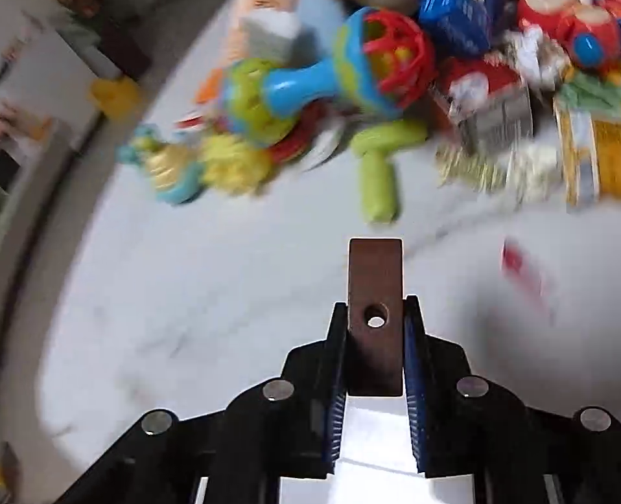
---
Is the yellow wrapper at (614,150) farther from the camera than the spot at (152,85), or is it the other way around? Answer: spot at (152,85)
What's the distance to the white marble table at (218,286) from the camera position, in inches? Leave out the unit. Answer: 11.4
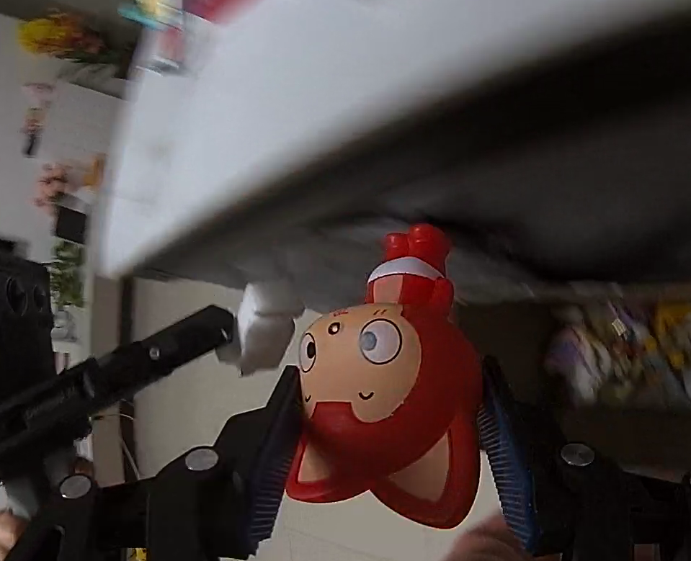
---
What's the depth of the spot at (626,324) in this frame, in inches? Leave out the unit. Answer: 24.6
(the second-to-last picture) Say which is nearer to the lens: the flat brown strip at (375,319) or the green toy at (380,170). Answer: flat brown strip
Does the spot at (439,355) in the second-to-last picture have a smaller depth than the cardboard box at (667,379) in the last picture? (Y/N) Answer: Y
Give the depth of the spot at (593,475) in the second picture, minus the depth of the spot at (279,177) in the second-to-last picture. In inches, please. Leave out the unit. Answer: -9.6
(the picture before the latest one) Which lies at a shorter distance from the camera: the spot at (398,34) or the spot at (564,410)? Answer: spot at (564,410)
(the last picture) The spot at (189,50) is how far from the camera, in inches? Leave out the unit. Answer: 12.4
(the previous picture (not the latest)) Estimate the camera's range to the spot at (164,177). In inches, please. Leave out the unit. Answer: 12.8
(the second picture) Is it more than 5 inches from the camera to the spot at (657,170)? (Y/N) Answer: Y
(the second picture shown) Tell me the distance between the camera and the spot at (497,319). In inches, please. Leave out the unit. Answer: 22.9
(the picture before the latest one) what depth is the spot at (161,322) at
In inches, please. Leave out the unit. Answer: 11.9
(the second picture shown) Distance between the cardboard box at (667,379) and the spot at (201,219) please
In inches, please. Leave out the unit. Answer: 27.6
